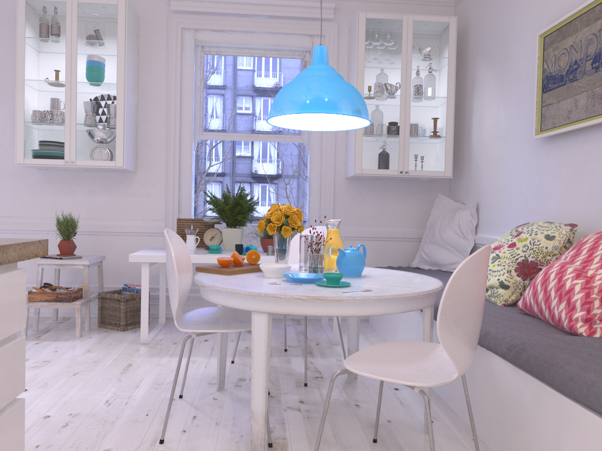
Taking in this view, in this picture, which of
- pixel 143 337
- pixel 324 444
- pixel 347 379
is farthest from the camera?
pixel 143 337

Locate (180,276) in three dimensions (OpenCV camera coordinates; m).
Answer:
(-0.56, 0.24, 2.42)

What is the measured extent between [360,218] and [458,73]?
59.7 inches

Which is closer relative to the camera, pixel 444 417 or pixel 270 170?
pixel 444 417

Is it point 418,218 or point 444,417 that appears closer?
point 444,417

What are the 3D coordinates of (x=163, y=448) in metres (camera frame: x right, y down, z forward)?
(-0.53, 0.87, 2.02)

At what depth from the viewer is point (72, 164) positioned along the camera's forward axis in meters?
4.02

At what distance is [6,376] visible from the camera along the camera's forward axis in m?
1.18

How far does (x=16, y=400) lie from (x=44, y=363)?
80.0 inches

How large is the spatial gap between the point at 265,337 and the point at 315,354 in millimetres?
1531

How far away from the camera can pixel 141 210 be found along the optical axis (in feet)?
14.6

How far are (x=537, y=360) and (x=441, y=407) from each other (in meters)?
0.91

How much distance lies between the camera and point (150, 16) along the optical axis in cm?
442

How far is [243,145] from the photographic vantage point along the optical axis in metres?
7.82

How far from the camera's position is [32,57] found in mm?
3975

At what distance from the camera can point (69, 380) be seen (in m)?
2.79

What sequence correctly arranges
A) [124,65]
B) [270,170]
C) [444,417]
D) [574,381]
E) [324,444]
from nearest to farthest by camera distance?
1. [574,381]
2. [324,444]
3. [444,417]
4. [124,65]
5. [270,170]

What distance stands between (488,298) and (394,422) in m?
0.83

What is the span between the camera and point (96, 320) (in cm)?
427

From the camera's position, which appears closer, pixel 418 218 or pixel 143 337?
pixel 143 337

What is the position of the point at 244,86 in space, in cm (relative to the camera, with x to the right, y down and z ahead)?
(-51, -124, 464)

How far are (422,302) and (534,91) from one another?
1.89 metres

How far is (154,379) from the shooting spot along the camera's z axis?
2.84 metres
